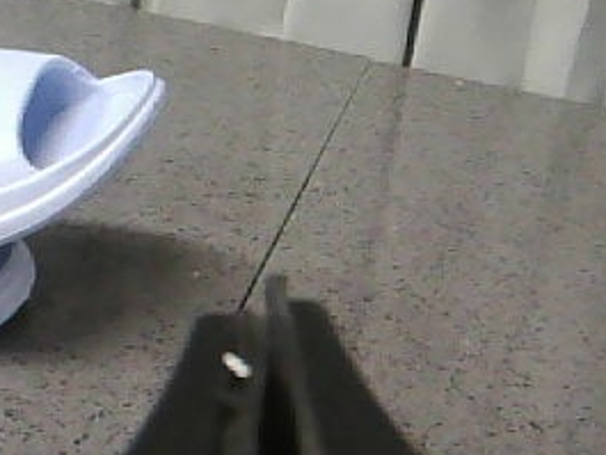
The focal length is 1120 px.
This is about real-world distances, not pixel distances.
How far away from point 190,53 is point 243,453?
658 mm

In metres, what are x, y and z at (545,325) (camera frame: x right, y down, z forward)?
(0.104, 0.041, 0.505)

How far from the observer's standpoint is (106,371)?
0.430m

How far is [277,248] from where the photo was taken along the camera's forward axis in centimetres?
52.7

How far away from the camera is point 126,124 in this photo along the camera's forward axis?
1.346 feet

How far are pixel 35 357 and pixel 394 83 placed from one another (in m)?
0.370

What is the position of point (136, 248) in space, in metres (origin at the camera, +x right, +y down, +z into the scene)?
(-0.075, 0.009, 0.509)

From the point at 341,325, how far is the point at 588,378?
0.101 metres

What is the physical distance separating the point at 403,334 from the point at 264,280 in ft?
0.214

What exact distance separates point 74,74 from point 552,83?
39.9 centimetres

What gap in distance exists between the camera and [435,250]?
1.793 ft

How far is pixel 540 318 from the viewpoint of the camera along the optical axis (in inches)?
19.98

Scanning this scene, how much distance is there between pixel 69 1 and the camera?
0.786 meters

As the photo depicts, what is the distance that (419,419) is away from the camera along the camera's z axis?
0.435 meters

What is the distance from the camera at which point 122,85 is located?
1.455 ft

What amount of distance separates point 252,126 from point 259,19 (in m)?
0.165

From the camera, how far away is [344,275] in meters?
0.516

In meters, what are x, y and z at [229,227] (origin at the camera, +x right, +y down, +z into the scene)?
(-0.035, 0.000, 0.537)

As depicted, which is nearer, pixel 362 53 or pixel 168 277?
pixel 168 277
